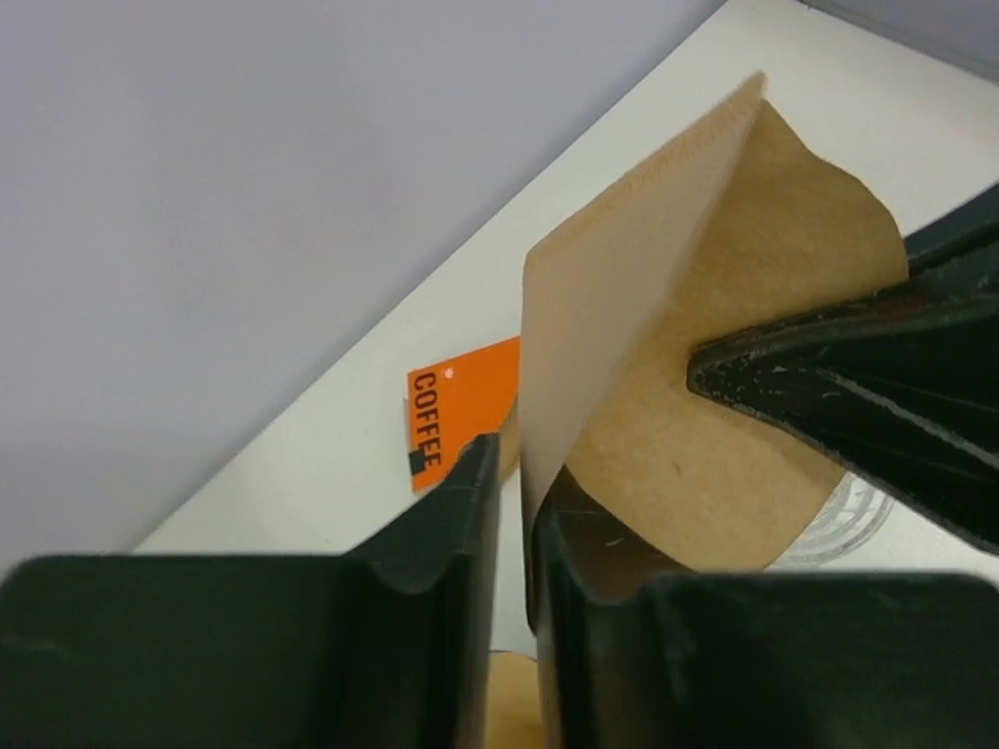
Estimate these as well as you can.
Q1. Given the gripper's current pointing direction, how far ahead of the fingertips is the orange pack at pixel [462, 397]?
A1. 27 cm

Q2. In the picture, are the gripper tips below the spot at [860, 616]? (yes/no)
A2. no

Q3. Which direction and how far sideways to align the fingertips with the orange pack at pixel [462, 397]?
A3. 5 cm to the left

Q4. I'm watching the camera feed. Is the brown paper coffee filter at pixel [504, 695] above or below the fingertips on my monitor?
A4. below

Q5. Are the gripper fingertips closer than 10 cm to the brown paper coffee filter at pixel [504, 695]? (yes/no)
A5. no

